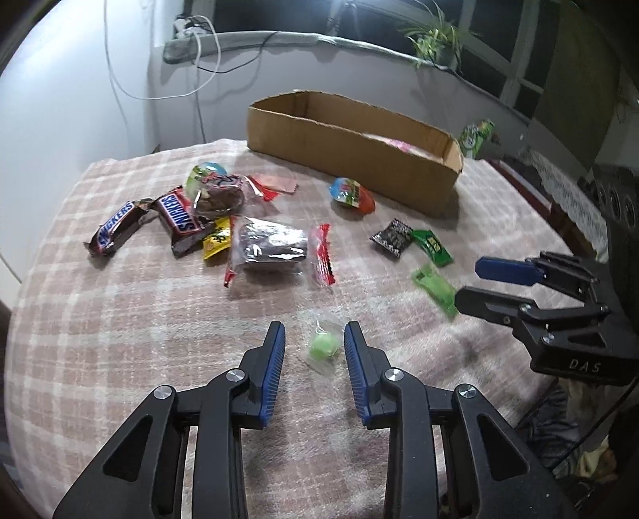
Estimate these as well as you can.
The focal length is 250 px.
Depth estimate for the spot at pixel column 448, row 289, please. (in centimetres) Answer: 17.5 centimetres
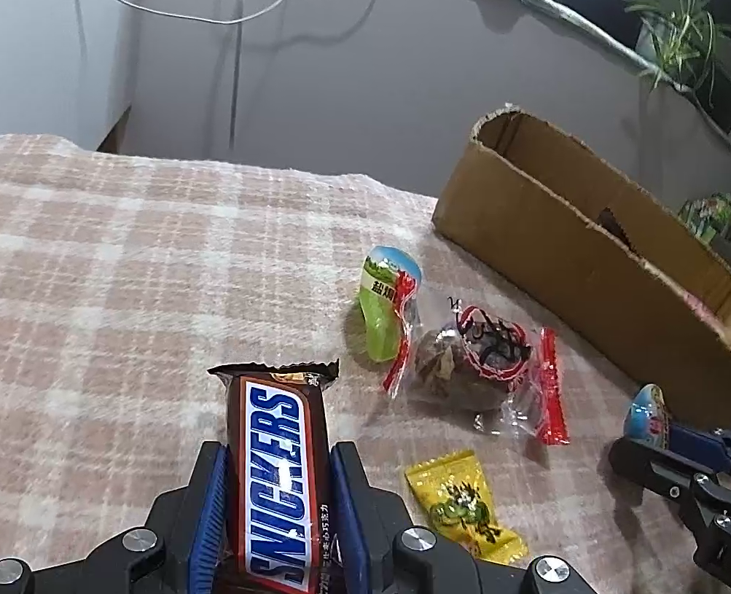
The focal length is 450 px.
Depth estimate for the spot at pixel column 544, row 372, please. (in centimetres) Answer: 18.0 centimetres
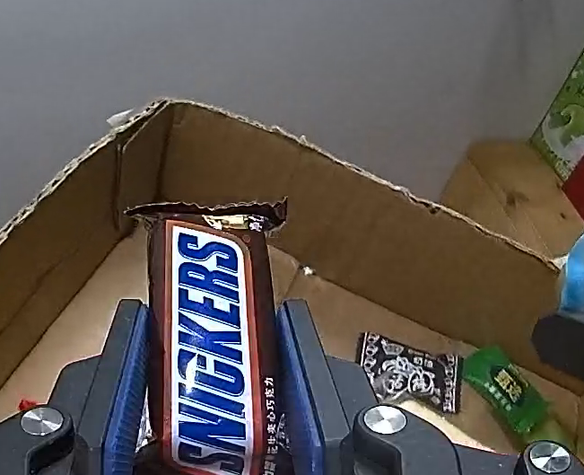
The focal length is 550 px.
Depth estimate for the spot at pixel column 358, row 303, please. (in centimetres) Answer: 25.5 centimetres
